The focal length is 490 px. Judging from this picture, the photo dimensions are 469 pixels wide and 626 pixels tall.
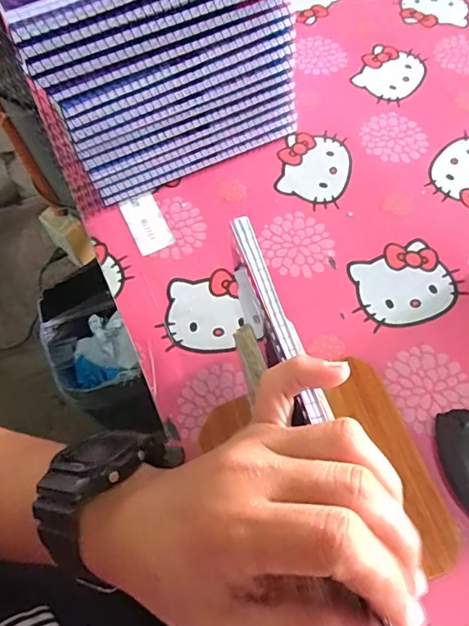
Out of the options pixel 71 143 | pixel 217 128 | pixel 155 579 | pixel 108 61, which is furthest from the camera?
pixel 217 128

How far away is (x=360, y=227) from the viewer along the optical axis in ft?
1.372

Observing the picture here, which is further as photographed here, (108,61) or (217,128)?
(217,128)

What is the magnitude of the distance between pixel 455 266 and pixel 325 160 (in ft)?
0.523

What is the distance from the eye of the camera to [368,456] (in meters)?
0.172

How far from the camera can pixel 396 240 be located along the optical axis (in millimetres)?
407

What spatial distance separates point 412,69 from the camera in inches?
19.92

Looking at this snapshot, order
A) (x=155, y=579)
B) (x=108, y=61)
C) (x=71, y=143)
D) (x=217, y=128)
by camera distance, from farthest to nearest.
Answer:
(x=217, y=128) > (x=71, y=143) > (x=108, y=61) > (x=155, y=579)

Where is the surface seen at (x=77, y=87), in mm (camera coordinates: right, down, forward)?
(-111, -162, 352)

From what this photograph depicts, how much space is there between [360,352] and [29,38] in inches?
12.19

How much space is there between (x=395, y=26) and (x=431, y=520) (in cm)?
52.2

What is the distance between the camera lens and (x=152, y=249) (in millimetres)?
434

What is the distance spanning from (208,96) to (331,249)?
0.165m

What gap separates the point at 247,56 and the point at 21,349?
115.0 centimetres

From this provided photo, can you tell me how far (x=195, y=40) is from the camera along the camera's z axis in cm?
36.0

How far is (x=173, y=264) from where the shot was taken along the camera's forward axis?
1.386ft

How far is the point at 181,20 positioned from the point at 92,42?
0.065 meters

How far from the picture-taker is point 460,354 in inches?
14.07

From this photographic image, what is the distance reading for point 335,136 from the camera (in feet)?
1.535

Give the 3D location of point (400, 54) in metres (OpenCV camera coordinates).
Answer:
(0.185, -0.289, 0.516)

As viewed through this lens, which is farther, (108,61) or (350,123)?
(350,123)

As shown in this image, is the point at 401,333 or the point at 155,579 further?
the point at 401,333

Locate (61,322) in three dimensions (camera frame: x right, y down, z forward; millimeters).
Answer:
(-347, 14, 1029)
